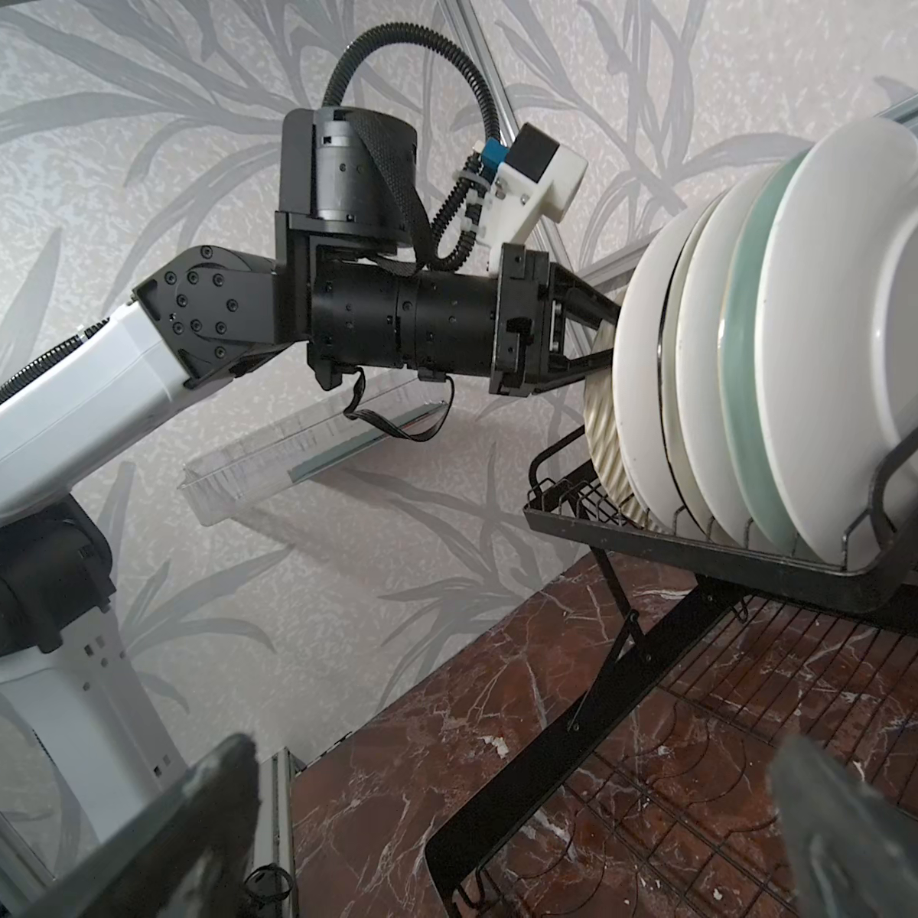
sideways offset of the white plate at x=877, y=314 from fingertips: Right 14.3 cm
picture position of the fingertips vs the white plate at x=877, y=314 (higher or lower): Lower
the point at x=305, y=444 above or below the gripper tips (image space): Above
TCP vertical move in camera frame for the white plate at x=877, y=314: Up
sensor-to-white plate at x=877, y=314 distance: 20.4 cm
